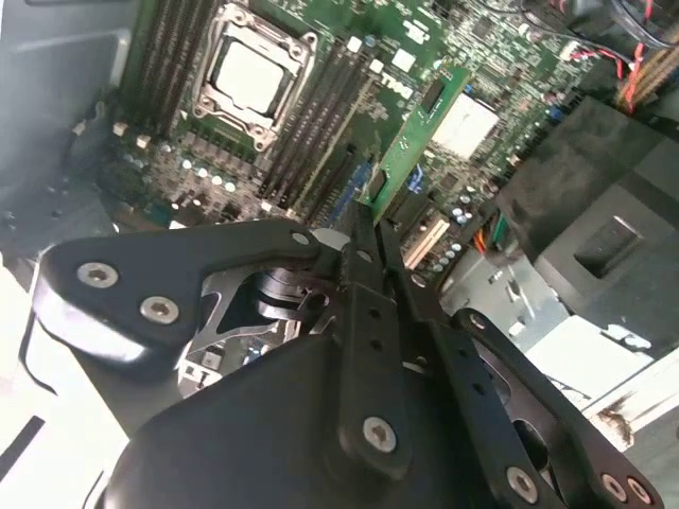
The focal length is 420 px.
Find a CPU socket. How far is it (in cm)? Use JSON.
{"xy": [256, 68], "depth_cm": 31.6}
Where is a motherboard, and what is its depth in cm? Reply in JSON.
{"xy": [262, 108], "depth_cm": 33.2}
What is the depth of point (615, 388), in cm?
27.2
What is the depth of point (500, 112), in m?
0.33
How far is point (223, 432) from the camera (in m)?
0.06
